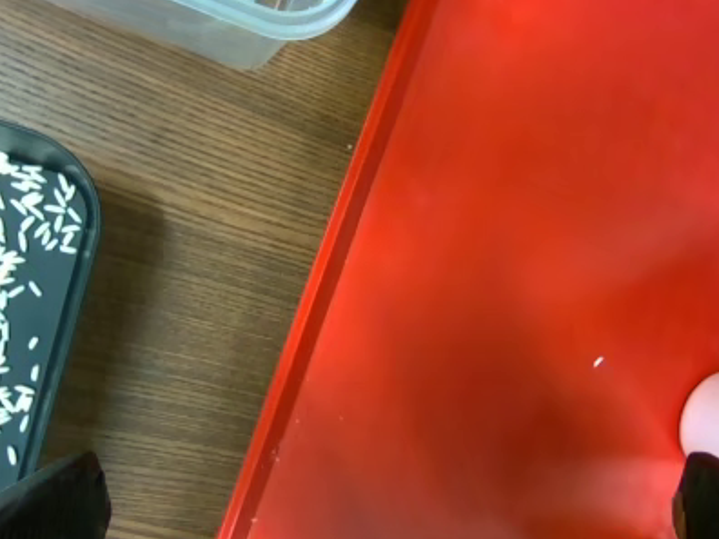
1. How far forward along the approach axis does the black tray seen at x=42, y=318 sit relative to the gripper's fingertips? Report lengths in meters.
0.110
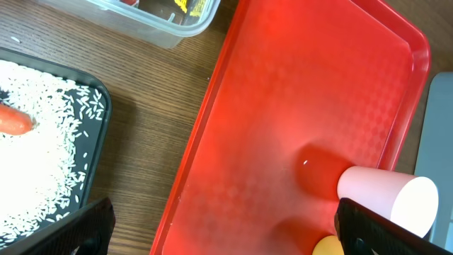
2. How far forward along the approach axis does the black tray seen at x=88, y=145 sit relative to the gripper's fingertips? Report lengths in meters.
0.110
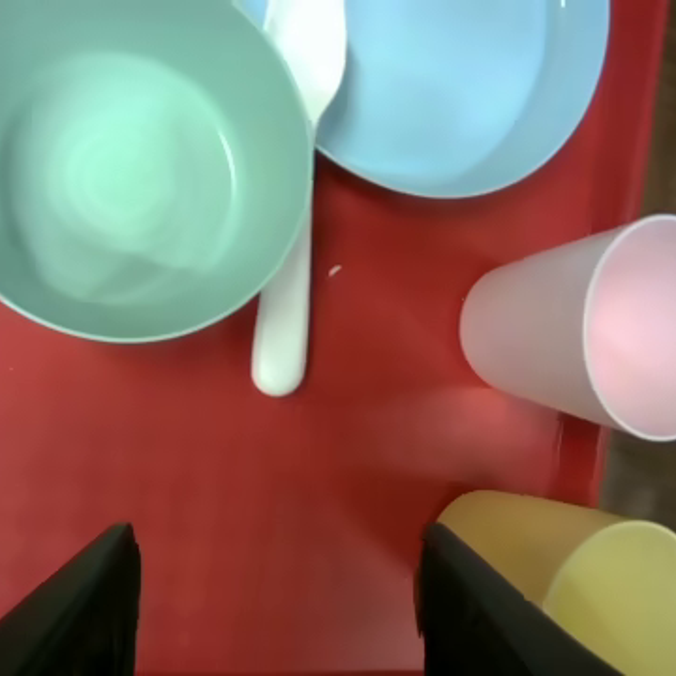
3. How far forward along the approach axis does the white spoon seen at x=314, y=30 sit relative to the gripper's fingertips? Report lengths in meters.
0.176
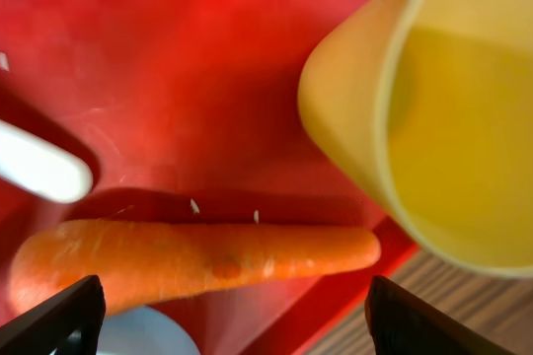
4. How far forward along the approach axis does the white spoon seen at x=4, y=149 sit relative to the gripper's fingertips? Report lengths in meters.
0.038
